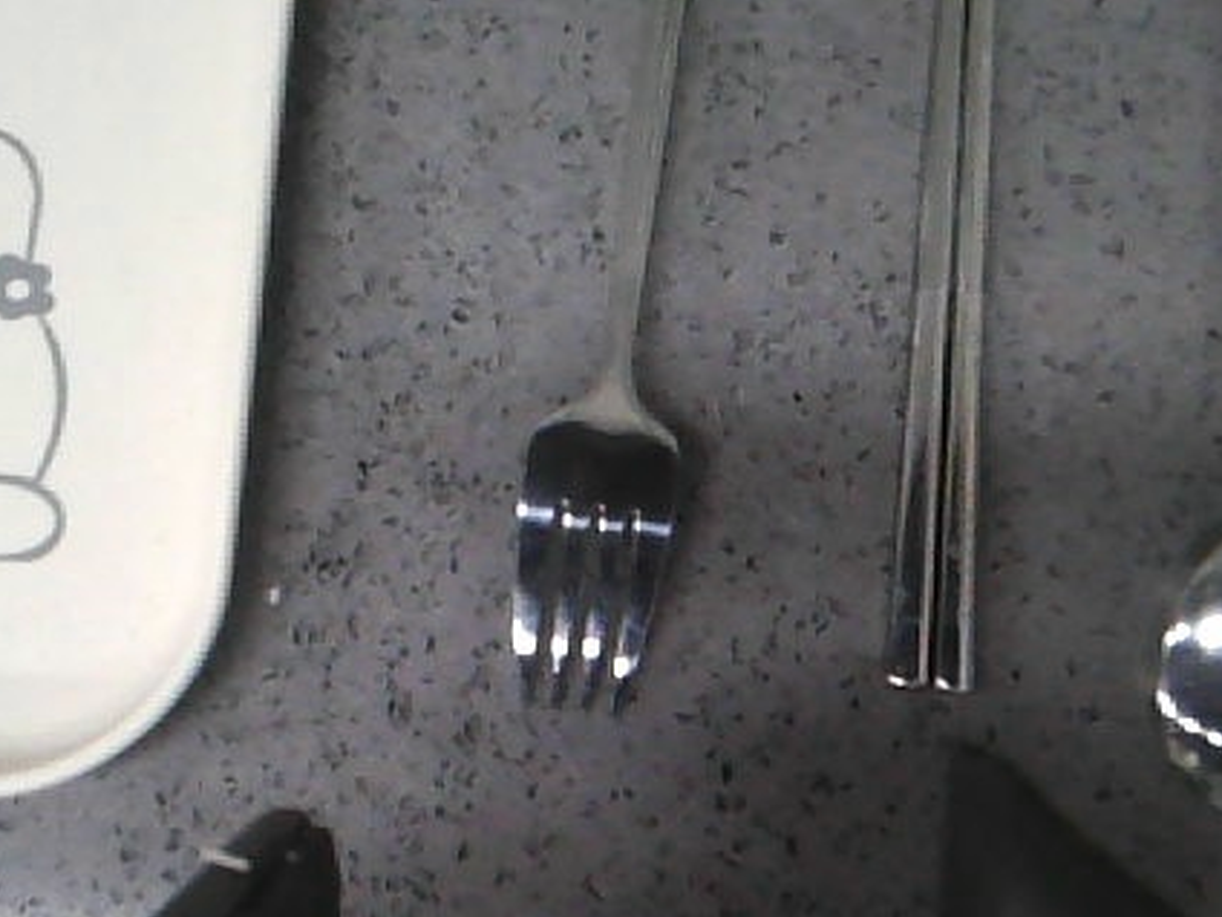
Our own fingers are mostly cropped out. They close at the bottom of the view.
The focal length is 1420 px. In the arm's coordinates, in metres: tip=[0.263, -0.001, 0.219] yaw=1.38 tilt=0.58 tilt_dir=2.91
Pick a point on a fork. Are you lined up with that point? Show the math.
Fork: pixel (603, 465)
Where the gripper would land: (636, 871)
Gap right in the picture ≈ -0.004 m
Gap up in the picture ≈ 0.060 m
Picture right, in the arm's axes = (cos(yaw), sin(yaw)) = (cos(1.38), sin(1.38)) = (0.190, 0.982)
Picture up, in the arm's axes = (-sin(yaw), cos(yaw)) = (-0.982, 0.190)
Move = gap right * picture right + gap up * picture up = -0.004 * (0.190, 0.982) + 0.060 * (-0.982, 0.190) = (-0.060, 0.007) m
Goal = tip + move = (0.263, -0.001) + (-0.060, 0.007) = (0.203, 0.006) m
Length of the move = sqrt((-0.060)^2 + 0.007^2) = 0.060 m
Lined up (within 0.02 m)? 0.060 >= 0.02, so no
